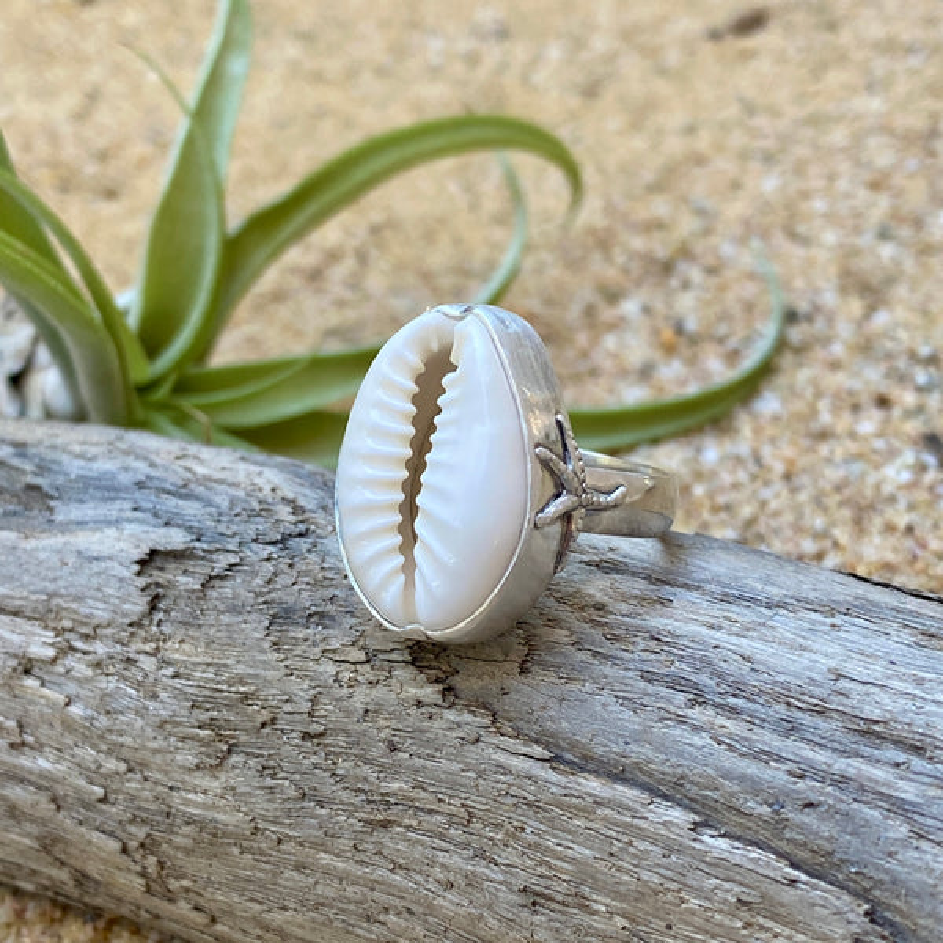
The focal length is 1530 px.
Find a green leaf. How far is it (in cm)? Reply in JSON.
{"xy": [366, 178], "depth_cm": 14.8}
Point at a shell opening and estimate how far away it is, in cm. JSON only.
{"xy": [421, 454], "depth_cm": 11.1}
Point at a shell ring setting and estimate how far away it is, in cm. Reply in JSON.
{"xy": [473, 478], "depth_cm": 10.0}
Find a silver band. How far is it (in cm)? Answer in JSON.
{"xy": [635, 502], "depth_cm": 10.9}
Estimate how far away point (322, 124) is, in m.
0.203
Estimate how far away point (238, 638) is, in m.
0.107
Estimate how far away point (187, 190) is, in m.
0.144
